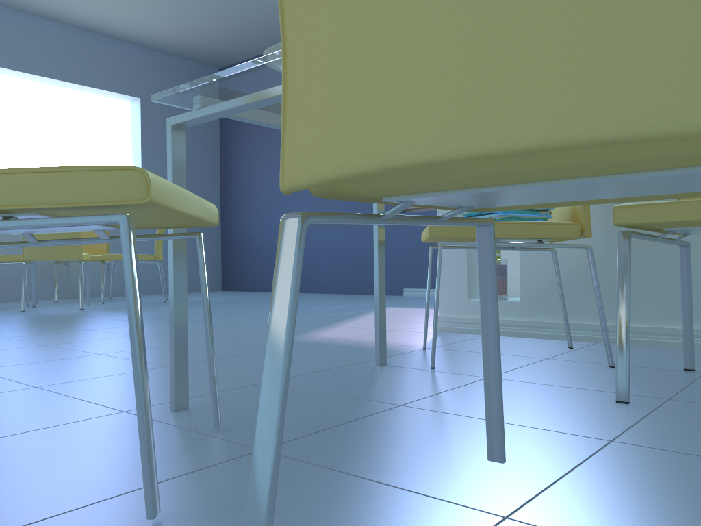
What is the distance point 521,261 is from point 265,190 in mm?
4478

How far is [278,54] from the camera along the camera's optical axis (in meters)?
0.90

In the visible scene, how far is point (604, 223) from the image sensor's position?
79.1 inches

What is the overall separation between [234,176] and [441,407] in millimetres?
5854

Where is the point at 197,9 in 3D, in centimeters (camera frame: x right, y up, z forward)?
(-132, 219, 525)

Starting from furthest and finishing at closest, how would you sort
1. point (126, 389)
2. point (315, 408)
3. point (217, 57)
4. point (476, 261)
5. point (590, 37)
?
point (217, 57), point (476, 261), point (126, 389), point (315, 408), point (590, 37)

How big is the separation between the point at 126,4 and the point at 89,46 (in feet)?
2.68

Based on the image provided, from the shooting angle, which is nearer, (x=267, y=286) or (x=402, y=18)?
(x=402, y=18)

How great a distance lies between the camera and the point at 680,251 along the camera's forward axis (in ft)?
4.74

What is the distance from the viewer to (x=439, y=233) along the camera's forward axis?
5.09 ft

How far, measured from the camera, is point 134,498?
71 cm

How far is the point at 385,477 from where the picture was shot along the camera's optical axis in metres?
0.77

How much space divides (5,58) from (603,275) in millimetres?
5204

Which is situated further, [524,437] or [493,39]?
[524,437]

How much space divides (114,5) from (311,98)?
549 centimetres

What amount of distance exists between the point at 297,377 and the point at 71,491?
0.77m

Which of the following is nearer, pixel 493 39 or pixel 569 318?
pixel 493 39

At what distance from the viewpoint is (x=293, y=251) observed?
0.48 metres

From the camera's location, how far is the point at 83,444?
936 mm

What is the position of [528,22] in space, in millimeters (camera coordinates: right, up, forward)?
(102, 137, 346)

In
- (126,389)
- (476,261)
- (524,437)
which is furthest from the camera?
(476,261)

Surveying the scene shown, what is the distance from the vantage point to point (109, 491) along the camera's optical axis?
0.74m

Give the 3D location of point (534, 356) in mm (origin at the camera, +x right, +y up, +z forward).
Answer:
(531, -269, 1747)
